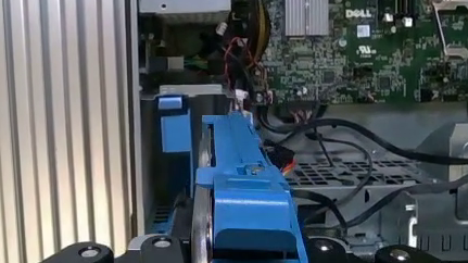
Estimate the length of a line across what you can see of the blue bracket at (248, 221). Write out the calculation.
Real size: about 2.0 cm
Endpoints: (213, 225), (296, 216)
Size in the image = sqrt((296 - 213)^2 + (225 - 216)^2) = 83 px
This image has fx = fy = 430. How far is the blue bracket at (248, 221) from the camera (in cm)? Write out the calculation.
Depth = focal length * real size / size in the image = 430 * 2.0 / 83 = 10.4 cm
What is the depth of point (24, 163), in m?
0.485
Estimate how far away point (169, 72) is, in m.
0.354
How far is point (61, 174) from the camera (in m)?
0.485
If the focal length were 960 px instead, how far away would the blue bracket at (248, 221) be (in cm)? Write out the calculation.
Depth = focal length * real size / size in the image = 960 * 2.0 / 83 = 23.1 cm
